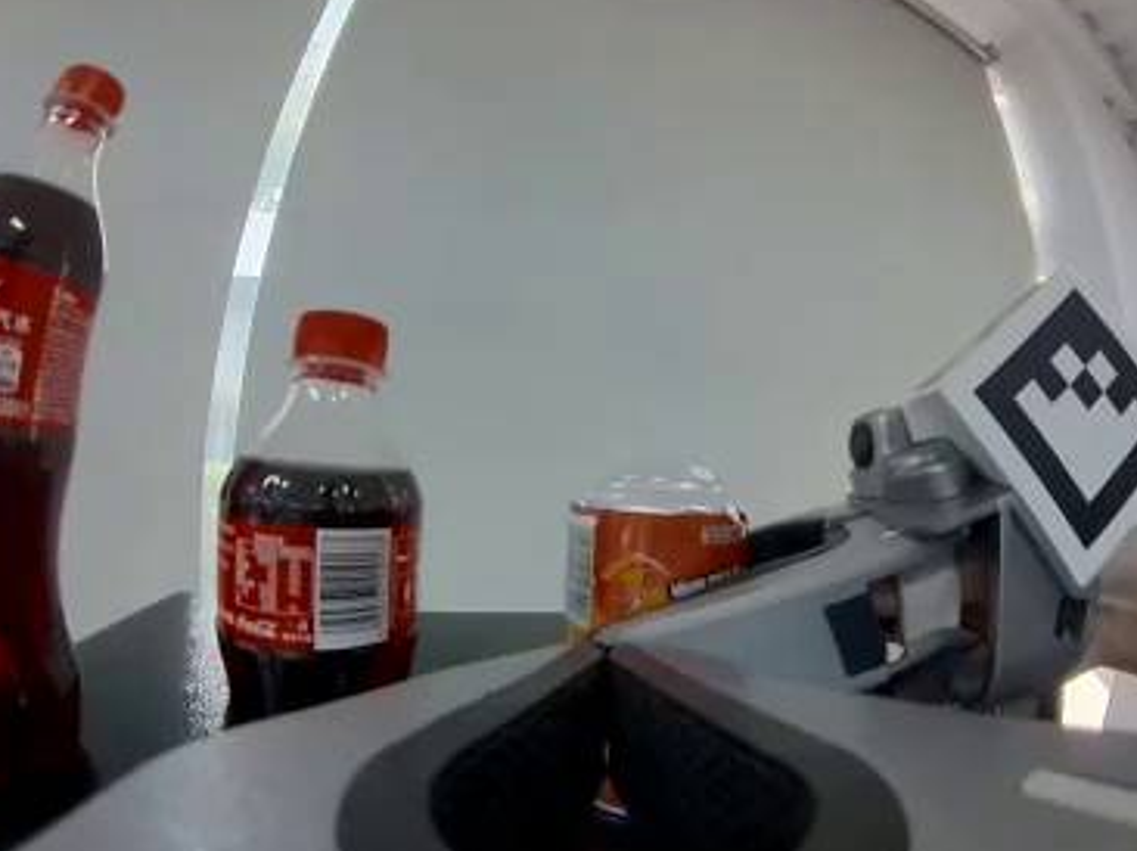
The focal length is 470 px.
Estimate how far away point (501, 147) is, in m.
0.609
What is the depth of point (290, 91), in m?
0.522
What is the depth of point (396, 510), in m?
0.124
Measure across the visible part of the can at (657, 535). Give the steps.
Actual size ≈ 5.7 cm
Opposite edges: (568, 568), (734, 507)
Apparent size = √((734 − 568)² + (568 − 507)²) = 177 px
